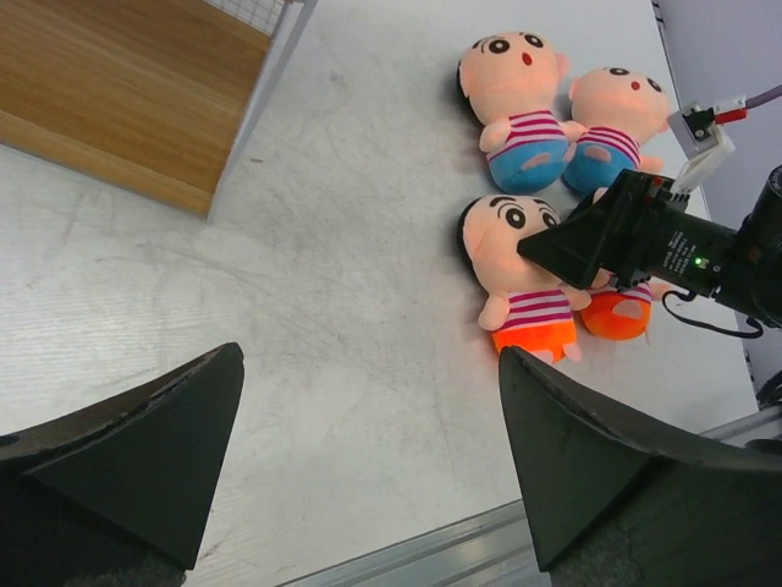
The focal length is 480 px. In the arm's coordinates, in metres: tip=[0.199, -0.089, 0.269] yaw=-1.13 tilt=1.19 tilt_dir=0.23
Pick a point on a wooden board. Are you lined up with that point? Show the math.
Wooden board: at (126, 92)
Where the gripper would land if it went straight down: (227, 393)
Error right in the image ≈ -0.100 m
Error up in the image ≈ 0.224 m
Image right, in the arm's axes = (cos(yaw), sin(yaw)) = (cos(-1.13), sin(-1.13)) = (0.427, -0.904)
Image up, in the arm's axes = (-sin(yaw), cos(yaw)) = (0.904, 0.427)
Move = error right * image right + error up * image up = -0.100 * (0.427, -0.904) + 0.224 * (0.904, 0.427) = (0.160, 0.186) m
Goal = tip + move = (0.199, -0.089) + (0.160, 0.186) = (0.359, 0.097) m
Distance to move = sqrt(0.160^2 + 0.186^2) = 0.245 m
Lined up (within 0.02 m)? 0.245 >= 0.02, so no
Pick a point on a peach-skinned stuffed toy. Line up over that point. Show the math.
Peach-skinned stuffed toy: at (511, 72)
Where the gripper would land if it went straight down: (227, 393)
Error right in the image ≈ 0.229 m
Error up in the image ≈ 0.320 m
Image right, in the arm's axes = (cos(yaw), sin(yaw)) = (cos(-1.13), sin(-1.13)) = (0.427, -0.904)
Image up, in the arm's axes = (-sin(yaw), cos(yaw)) = (0.904, 0.427)
Move = error right * image right + error up * image up = 0.229 * (0.427, -0.904) + 0.320 * (0.904, 0.427) = (0.387, -0.070) m
Goal = tip + move = (0.199, -0.089) + (0.387, -0.070) = (0.586, -0.159) m
Distance to move = sqrt(0.387^2 + (-0.070)^2) = 0.393 m
Lined up already (within 0.02 m)? 0.393 >= 0.02, so no
